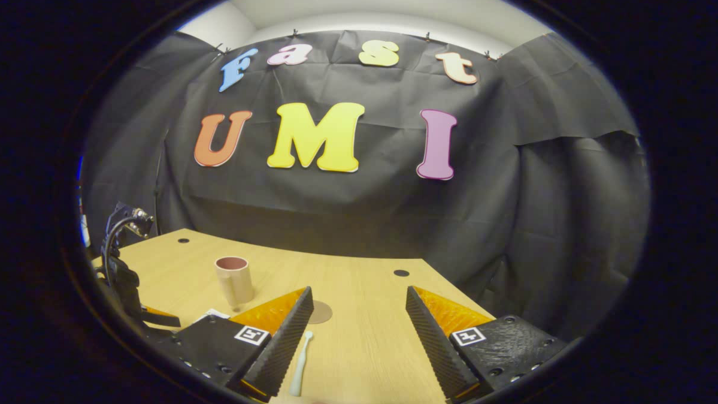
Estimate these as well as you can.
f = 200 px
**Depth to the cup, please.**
It's 29.7 cm away.

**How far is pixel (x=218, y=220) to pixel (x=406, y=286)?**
The distance is about 79.8 cm.

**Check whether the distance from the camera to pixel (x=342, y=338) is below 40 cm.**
yes

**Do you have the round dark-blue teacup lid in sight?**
no

